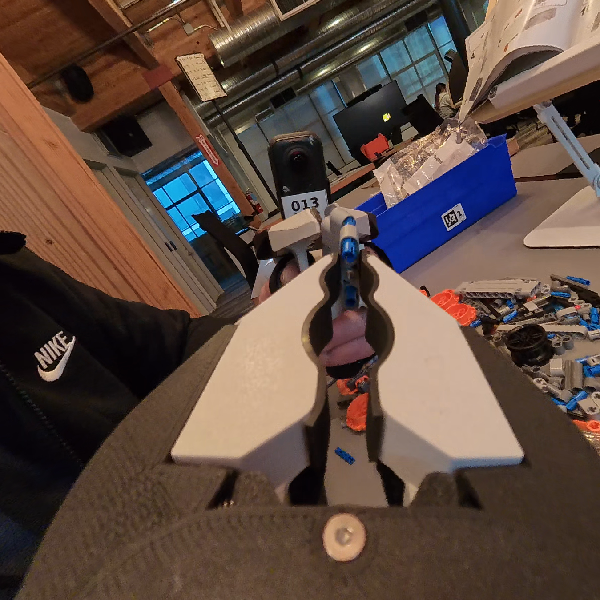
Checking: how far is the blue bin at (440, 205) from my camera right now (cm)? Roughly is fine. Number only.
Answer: 54
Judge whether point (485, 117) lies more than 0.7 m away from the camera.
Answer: Nope.
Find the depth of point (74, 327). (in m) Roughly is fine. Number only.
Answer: 0.37
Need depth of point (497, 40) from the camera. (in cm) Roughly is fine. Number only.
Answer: 35
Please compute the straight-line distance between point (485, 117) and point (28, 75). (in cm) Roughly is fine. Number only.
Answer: 549
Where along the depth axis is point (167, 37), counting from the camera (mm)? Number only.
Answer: 4714
